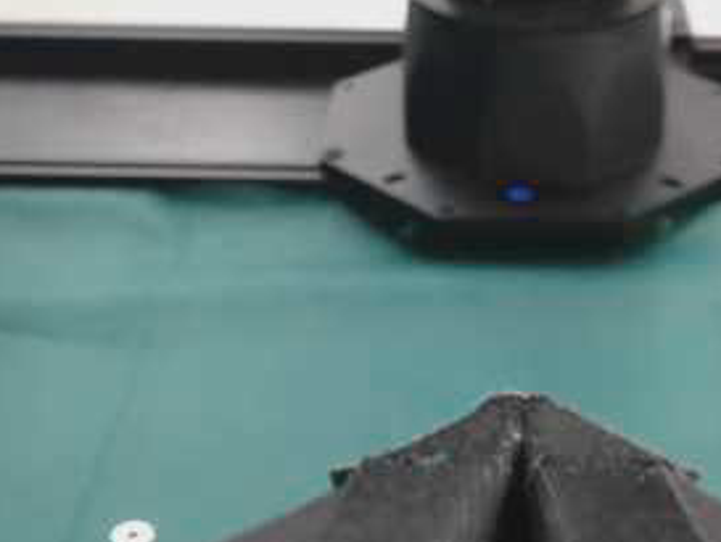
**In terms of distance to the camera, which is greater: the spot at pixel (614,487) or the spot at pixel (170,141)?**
spot at pixel (170,141)

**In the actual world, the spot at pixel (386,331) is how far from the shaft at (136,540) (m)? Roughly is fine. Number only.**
0.19

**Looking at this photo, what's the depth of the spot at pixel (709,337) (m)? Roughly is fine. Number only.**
0.65

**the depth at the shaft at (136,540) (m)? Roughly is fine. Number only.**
0.49

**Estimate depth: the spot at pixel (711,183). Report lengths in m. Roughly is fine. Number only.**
0.72

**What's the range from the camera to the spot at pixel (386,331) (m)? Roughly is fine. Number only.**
0.65

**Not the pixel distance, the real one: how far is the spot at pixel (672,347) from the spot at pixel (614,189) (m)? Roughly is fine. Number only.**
0.09

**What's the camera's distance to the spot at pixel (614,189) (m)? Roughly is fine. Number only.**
0.71

